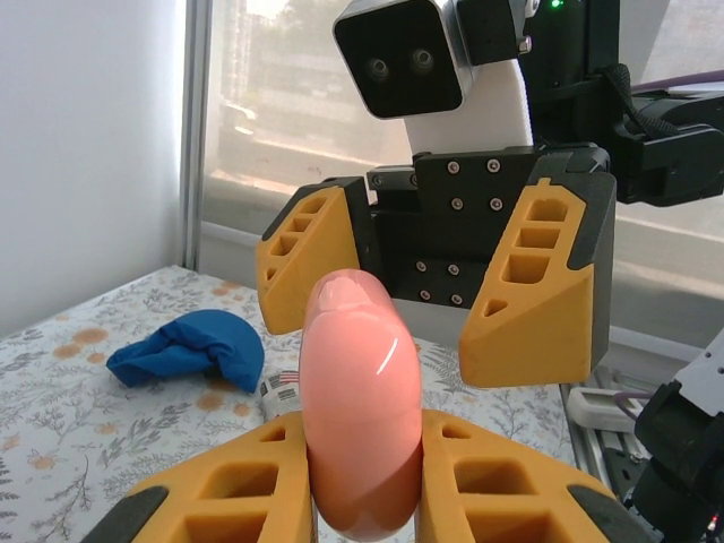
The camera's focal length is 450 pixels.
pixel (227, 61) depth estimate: 30.7 inches
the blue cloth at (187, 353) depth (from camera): 20.5 inches
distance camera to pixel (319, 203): 7.3 inches
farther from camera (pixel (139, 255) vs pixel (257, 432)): Pixel (139, 255)
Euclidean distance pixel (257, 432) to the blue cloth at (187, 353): 18.9 inches
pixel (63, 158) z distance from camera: 24.0 inches
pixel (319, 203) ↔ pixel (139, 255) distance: 28.3 inches
